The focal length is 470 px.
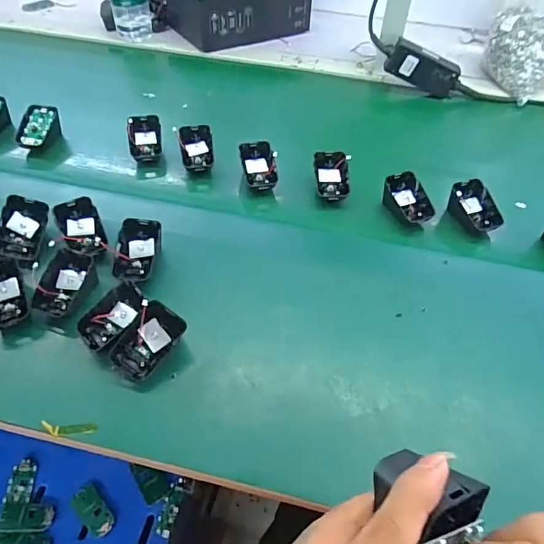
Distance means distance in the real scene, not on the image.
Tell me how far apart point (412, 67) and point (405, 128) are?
5.17 inches

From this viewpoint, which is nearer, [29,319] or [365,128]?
[29,319]

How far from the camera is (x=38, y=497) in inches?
22.61

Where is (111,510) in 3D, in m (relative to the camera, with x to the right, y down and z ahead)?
(-0.194, 0.288, 0.562)

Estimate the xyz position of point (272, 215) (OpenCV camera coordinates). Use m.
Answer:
(0.001, -0.074, 0.610)

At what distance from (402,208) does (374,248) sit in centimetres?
6.0

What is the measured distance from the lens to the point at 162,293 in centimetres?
48.1

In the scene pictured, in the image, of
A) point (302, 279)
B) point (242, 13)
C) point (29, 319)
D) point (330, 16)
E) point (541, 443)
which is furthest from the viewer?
point (330, 16)

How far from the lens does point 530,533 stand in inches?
7.42

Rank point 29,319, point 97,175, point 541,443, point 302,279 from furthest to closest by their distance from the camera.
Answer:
point 97,175
point 302,279
point 29,319
point 541,443

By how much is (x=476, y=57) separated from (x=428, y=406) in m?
0.76

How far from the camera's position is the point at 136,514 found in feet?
1.83

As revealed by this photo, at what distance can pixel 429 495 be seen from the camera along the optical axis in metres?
0.19

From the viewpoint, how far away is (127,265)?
491mm

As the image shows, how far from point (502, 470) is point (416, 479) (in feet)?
0.84

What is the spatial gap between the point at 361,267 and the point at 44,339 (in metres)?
0.36

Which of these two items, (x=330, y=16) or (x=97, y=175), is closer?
(x=97, y=175)

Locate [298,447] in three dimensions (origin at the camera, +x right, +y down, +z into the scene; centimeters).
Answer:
(2.3, 15.1, 40.1)

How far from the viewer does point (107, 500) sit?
570mm

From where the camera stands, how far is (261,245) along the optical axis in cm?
58.6

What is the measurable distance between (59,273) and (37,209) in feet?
0.32

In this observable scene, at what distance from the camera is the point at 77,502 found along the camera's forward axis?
0.57 m

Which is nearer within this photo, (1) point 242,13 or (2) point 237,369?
(2) point 237,369
